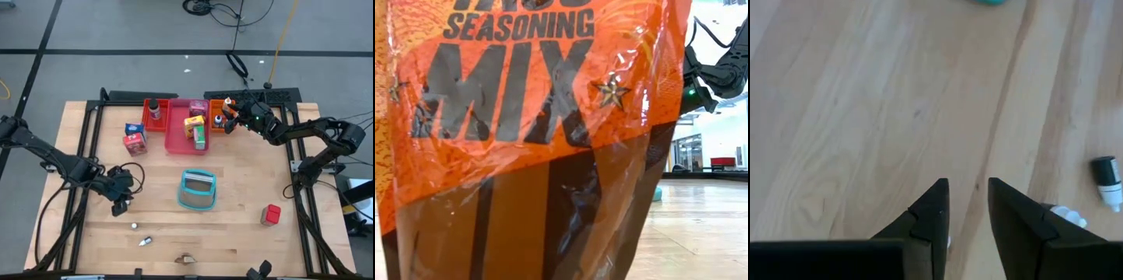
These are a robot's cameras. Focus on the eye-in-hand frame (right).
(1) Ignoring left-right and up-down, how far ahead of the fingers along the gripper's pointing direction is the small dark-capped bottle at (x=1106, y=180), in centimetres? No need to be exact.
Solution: 10
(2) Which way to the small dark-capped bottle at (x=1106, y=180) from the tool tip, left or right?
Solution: right
